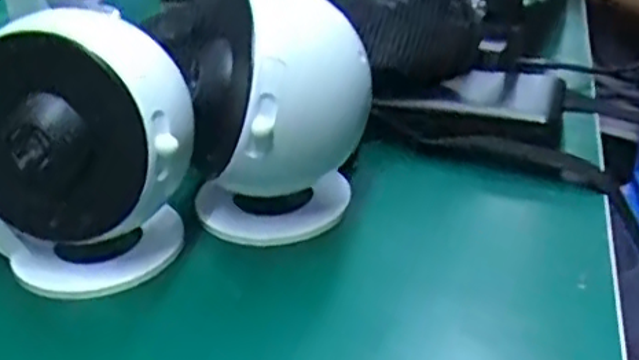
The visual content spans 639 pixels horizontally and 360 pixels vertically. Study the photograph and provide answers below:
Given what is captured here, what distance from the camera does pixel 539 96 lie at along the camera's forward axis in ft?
1.58

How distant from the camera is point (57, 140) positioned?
340mm

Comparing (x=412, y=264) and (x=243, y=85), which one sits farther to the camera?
(x=412, y=264)

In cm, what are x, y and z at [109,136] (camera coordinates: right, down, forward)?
(-9.2, -1.9, 33.9)

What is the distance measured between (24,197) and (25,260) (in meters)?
0.05

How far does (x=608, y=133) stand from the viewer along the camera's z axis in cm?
82.2

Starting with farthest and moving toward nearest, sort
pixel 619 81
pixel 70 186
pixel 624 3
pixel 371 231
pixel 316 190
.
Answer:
1. pixel 619 81
2. pixel 624 3
3. pixel 371 231
4. pixel 316 190
5. pixel 70 186

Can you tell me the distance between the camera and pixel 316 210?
1.376 feet

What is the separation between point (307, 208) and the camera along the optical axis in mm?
423

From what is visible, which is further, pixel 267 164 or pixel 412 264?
pixel 412 264

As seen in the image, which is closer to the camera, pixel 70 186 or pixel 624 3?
pixel 70 186

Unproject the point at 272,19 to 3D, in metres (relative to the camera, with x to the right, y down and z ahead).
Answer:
(-0.021, -0.073, 0.353)

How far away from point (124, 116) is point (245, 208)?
10.4 centimetres

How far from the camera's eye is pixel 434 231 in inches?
18.98

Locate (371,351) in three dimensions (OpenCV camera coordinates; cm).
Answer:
(3.5, 11.6, 52.0)

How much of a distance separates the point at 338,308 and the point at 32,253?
8.02 inches

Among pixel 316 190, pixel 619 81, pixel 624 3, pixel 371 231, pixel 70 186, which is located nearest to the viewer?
pixel 70 186

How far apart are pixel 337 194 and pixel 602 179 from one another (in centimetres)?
15.4

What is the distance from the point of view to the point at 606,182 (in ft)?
1.44

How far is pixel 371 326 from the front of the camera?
51.9 cm

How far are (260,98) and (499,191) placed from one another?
16.7 cm

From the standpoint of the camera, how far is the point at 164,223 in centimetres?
41.4

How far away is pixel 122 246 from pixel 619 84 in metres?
0.56
